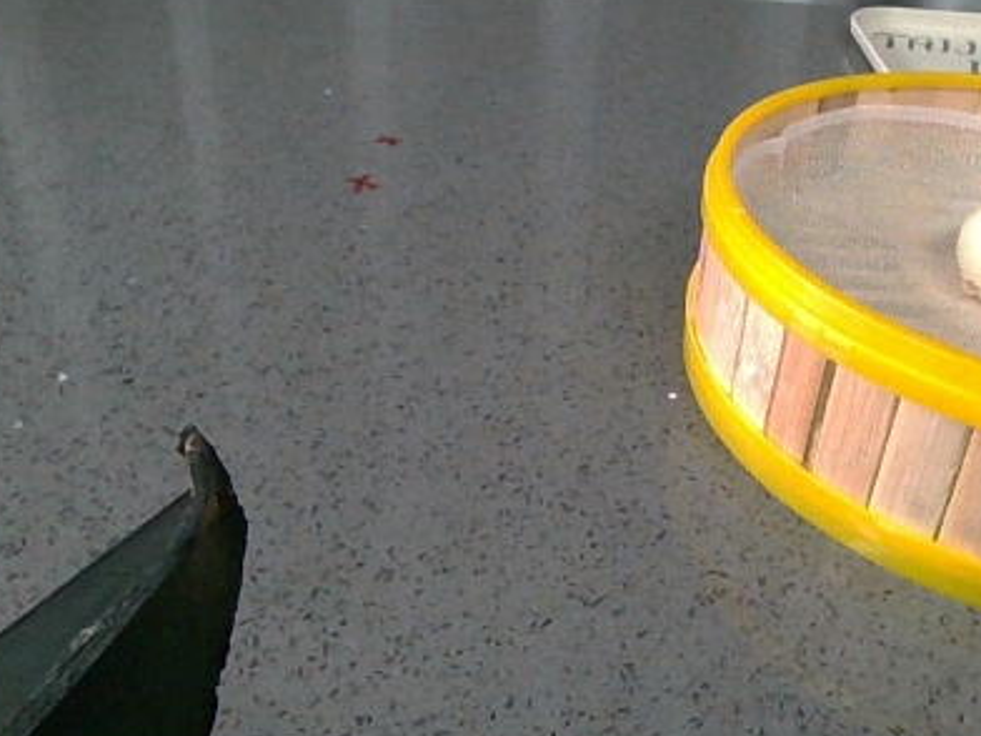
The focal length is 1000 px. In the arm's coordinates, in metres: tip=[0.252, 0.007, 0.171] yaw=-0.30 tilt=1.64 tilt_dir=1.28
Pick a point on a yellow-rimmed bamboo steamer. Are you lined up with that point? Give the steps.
Yellow-rimmed bamboo steamer: at (927, 449)
Going straight down, the gripper lands: below the image
Offset right in the image ≈ 0.081 m
Offset up in the image ≈ 0.115 m
Image right, in the arm's axes = (cos(yaw), sin(yaw)) = (cos(-0.30), sin(-0.30)) = (0.955, -0.296)
Image up, in the arm's axes = (-sin(yaw), cos(yaw)) = (0.296, 0.955)
Move = offset right * image right + offset up * image up = 0.081 * (0.955, -0.296) + 0.115 * (0.296, 0.955) = (0.111, 0.086) m
New position = tip + move = (0.252, 0.007) + (0.111, 0.086) = (0.363, 0.093) m
Distance to move = sqrt(0.111^2 + 0.086^2) = 0.140 m
Lined up (within 0.02 m)? 0.140 >= 0.02, so no
